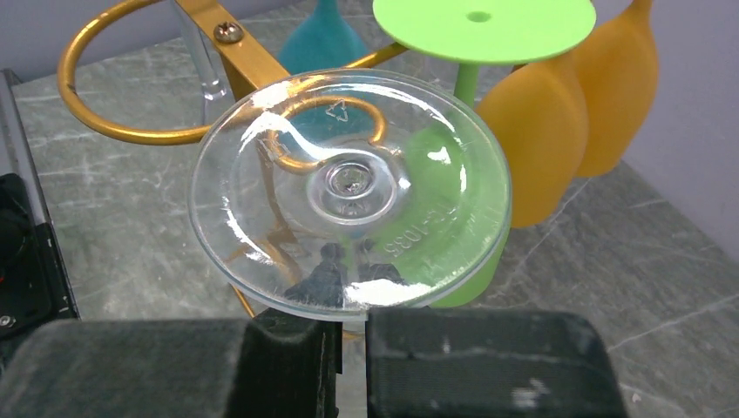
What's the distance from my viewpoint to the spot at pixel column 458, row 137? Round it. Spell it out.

Ten centimetres

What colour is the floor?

Grey

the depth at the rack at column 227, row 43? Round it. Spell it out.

Thirteen centimetres

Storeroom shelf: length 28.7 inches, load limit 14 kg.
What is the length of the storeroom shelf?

The storeroom shelf is 28.7 inches long.

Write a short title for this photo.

Gripper Beside Hanging Upside-Down Glasses

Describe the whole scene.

A clear glass with a round base is upside down just in front of a dark gripper. Behind it are a gold metal holder and several upside-down glasses in green, orange and teal. A grey, marble-look floor and a plain pale wall are in the background.

